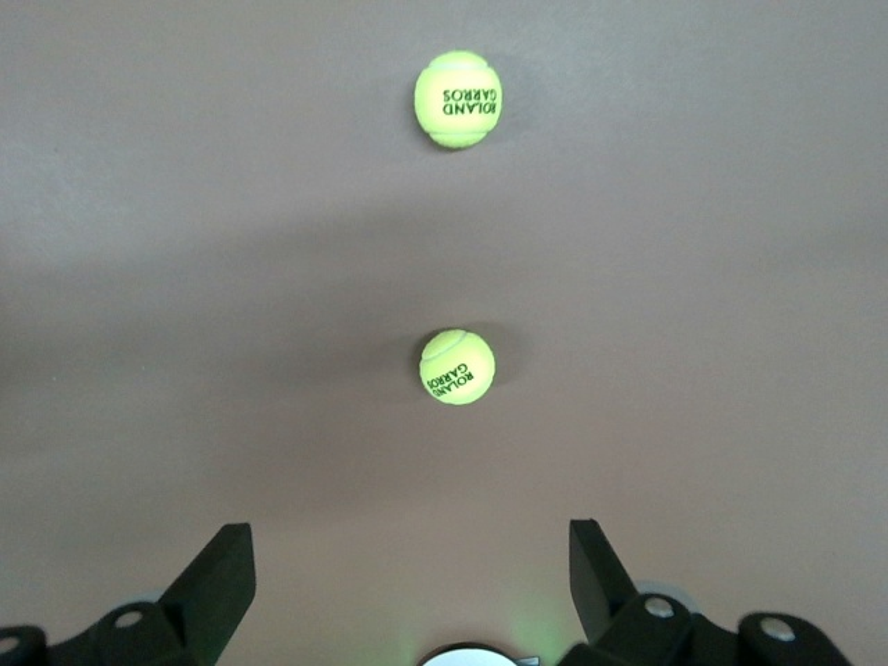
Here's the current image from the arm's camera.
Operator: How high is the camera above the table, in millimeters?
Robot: ~484 mm
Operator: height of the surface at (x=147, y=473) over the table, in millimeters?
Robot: ~0 mm
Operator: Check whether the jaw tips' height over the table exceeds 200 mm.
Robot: yep
